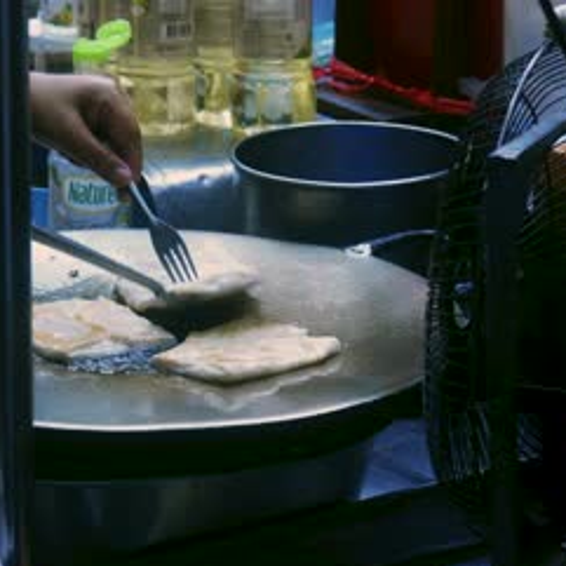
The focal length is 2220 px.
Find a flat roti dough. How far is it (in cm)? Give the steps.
Position in the image: (245, 351)
Edges: (153, 360), (341, 344)
Span in the image = √((341 - 153)² + (360 - 344)²) = 189 px
True span ≈ 14.5 cm
Depth = focal length · true span / span in the image = 2220 · 14.5 / 189 = 170.3 cm
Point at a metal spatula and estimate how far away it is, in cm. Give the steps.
Position in the image: (97, 259)
Edges: (34, 228), (165, 290)
Span in the image = √((165 - 34)² + (290 - 228)²) = 145 px
True span ≈ 11.0 cm
Depth = focal length · true span / span in the image = 2220 · 11.0 / 145 = 168.4 cm
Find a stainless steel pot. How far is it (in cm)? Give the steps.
Position in the image: (341, 182)
Edges: (240, 189), (447, 172)
Span in the image = √((447 - 240)² + (189 - 172)²) = 208 px
True span ≈ 18.7 cm
Depth = focal length · true span / span in the image = 2220 · 18.7 / 208 = 199.6 cm
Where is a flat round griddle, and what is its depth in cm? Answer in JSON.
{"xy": [146, 400], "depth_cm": 163.5}
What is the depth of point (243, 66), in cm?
251.0
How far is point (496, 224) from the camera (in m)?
1.354
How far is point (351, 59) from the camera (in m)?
2.912
